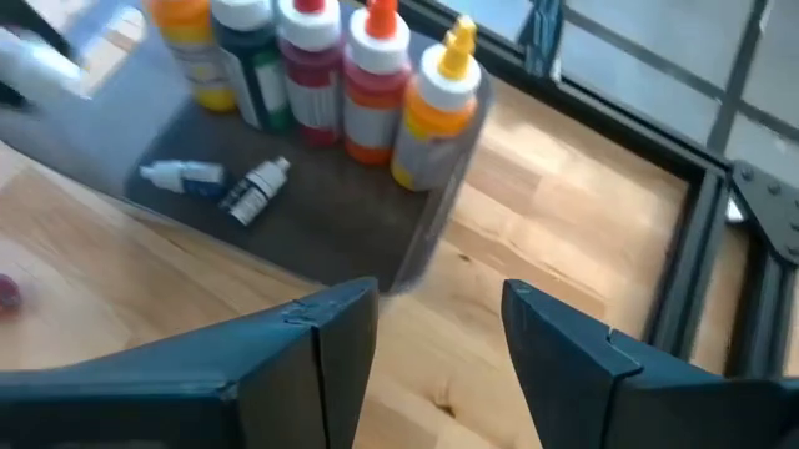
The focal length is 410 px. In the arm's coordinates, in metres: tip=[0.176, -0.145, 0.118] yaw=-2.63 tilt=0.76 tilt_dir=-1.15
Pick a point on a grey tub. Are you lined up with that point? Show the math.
Grey tub: at (312, 231)
Spot straight below the gripper: (405, 346)
Error right in the picture ~ -0.058 m
Error up in the picture ~ 0.067 m
Picture right, in the arm's axes = (cos(yaw), sin(yaw)) = (cos(-2.63), sin(-2.63)) = (-0.872, -0.490)
Picture up, in the arm's axes = (-sin(yaw), cos(yaw)) = (0.490, -0.872)
Move = error right * picture right + error up * picture up = -0.058 * (-0.872, -0.490) + 0.067 * (0.490, -0.872) = (0.083, -0.030) m
Goal = tip + move = (0.176, -0.145) + (0.083, -0.030) = (0.259, -0.175) m
Length of the move = sqrt(0.083**2 + (-0.030)**2) = 0.088 m
Lined up (within 0.02 m)? 0.088 >= 0.02, so no
